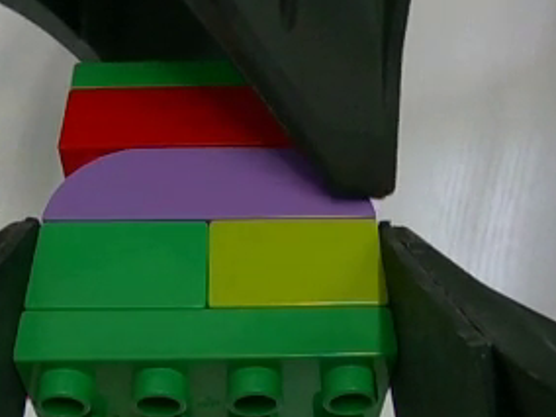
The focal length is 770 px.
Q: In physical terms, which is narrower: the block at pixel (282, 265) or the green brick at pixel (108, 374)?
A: the block
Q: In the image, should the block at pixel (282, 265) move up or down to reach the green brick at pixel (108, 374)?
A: down
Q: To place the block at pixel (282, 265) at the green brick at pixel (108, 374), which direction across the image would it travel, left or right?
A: left
